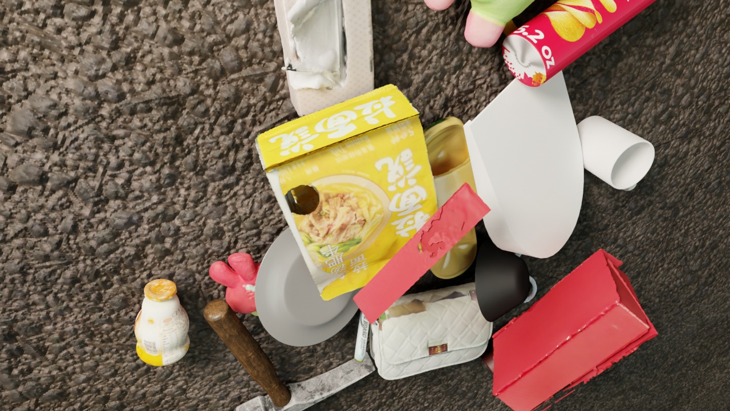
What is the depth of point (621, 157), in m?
0.719
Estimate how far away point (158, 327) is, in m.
0.606
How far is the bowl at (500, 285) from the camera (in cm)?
77.4
